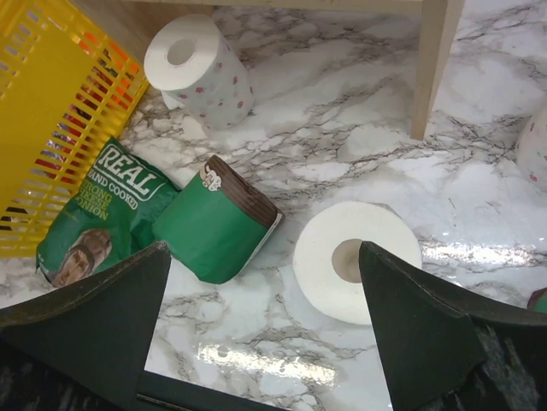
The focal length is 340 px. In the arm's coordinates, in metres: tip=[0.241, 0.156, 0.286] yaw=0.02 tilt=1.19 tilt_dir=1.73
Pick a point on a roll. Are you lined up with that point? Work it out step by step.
Roll: pixel (326, 263)
Going straight down, the gripper lands at: (331, 279)
Gap right in the image: about -0.004 m
Gap up in the image: about 0.014 m
Image right, in the arm's axes = (cos(yaw), sin(yaw)) = (cos(0.02), sin(0.02)) = (1.000, 0.020)
Image up, in the arm's axes = (-sin(yaw), cos(yaw)) = (-0.020, 1.000)
Move = gap right * image right + gap up * image up = -0.004 * (1.000, 0.020) + 0.014 * (-0.020, 1.000) = (-0.004, 0.014) m
Goal = tip + move = (0.241, 0.156) + (-0.004, 0.014) = (0.237, 0.170) m
Length of the move = sqrt((-0.004)^2 + 0.014^2) = 0.015 m
Lined up (within 0.02 m)? 0.015 < 0.02, so yes
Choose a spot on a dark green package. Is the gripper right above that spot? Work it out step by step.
Dark green package: pixel (103, 226)
Going straight down, the gripper lands at: (331, 279)
Gap right in the image: about -0.340 m
Gap up in the image: about 0.094 m
Image right, in the arm's axes = (cos(yaw), sin(yaw)) = (cos(0.02), sin(0.02)) = (1.000, 0.020)
Image up, in the arm's axes = (-sin(yaw), cos(yaw)) = (-0.020, 1.000)
Move = gap right * image right + gap up * image up = -0.340 * (1.000, 0.020) + 0.094 * (-0.020, 1.000) = (-0.342, 0.087) m
Goal = tip + move = (0.241, 0.156) + (-0.342, 0.087) = (-0.101, 0.243) m
Length of the move = sqrt((-0.342)^2 + 0.087^2) = 0.353 m
Lined up (within 0.02 m)? 0.353 >= 0.02, so no
